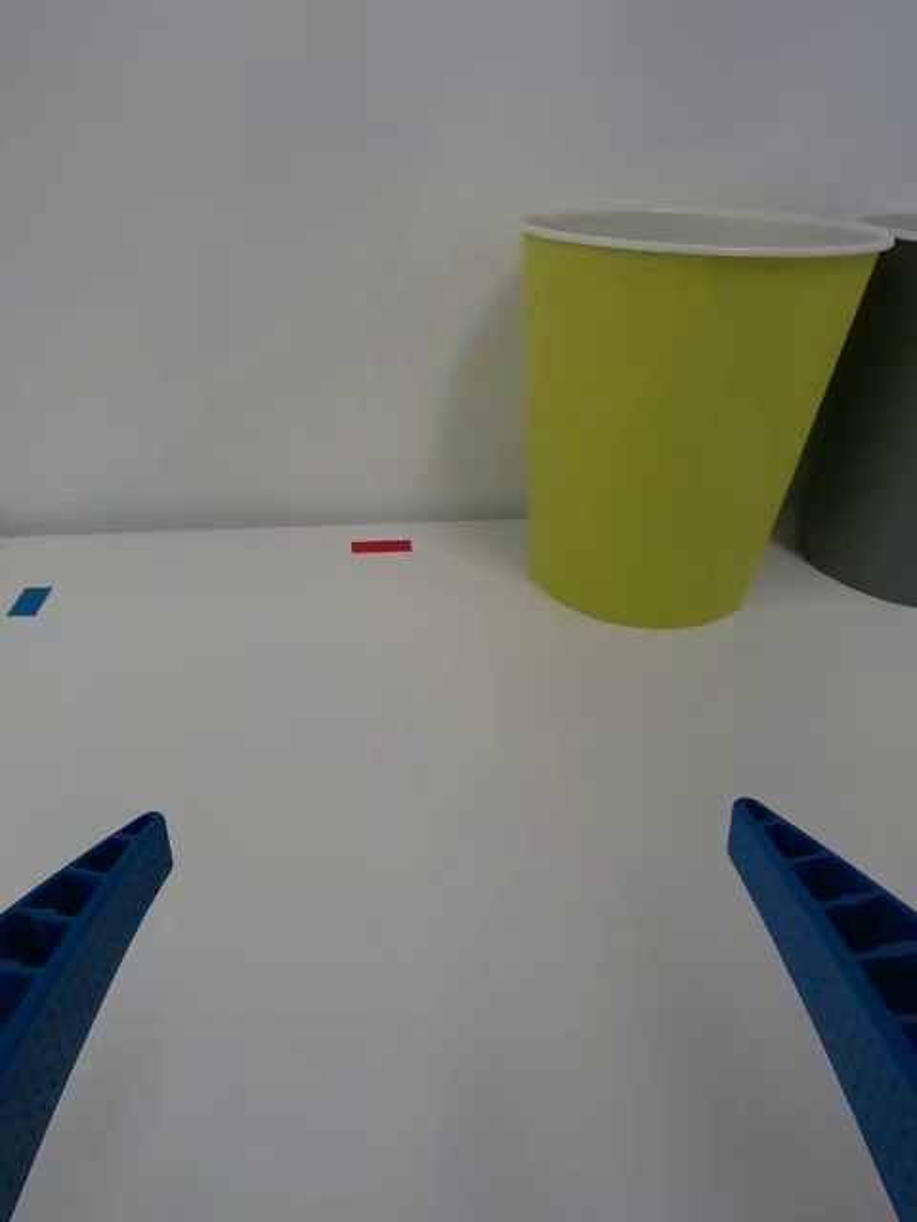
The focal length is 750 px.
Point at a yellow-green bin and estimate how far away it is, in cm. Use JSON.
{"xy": [669, 396], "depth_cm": 39.6}
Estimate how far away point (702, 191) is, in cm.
51.4
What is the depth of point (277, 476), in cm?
59.5
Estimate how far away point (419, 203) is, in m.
0.503
